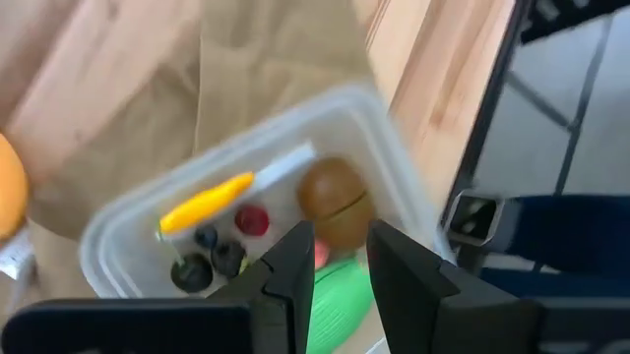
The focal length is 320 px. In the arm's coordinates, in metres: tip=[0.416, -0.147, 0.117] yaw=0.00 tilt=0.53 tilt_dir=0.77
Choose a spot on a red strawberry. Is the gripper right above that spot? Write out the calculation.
Red strawberry: at (252, 219)
Where the gripper would land: (262, 208)
Error right in the image ≈ -0.007 m
Error up in the image ≈ -0.008 m
Image right, in the arm's axes = (cos(yaw), sin(yaw)) = (cos(0.00), sin(0.00)) = (1.000, 0.000)
Image up, in the arm's axes = (-sin(yaw), cos(yaw)) = (0.000, 1.000)
Move = error right · image right + error up · image up = -0.007 · (1.000, 0.000) + (-0.008) · (0.000, 1.000) = (-0.007, -0.008) m
Goal = tip + move = (0.416, -0.147) + (-0.007, -0.008) = (0.409, -0.155) m
Length of the move = √((-0.007)² + (-0.008)²) = 0.011 m
Lined up (within 0.02 m)? 0.011 < 0.02, so yes
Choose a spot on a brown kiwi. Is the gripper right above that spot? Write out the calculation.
Brown kiwi: at (333, 193)
Where the gripper would land: (262, 208)
Error right in the image ≈ 0.037 m
Error up in the image ≈ 0.011 m
Image right, in the arm's axes = (cos(yaw), sin(yaw)) = (cos(0.00), sin(0.00)) = (1.000, 0.000)
Image up, in the arm's axes = (-sin(yaw), cos(yaw)) = (0.000, 1.000)
Move = error right · image right + error up · image up = 0.037 · (1.000, 0.000) + 0.011 · (0.000, 1.000) = (0.037, 0.011) m
Goal = tip + move = (0.416, -0.147) + (0.037, 0.011) = (0.453, -0.136) m
Length of the move = √(0.037² + 0.011²) = 0.039 m
Lined up (within 0.02 m)? 0.039 ≥ 0.02, so no
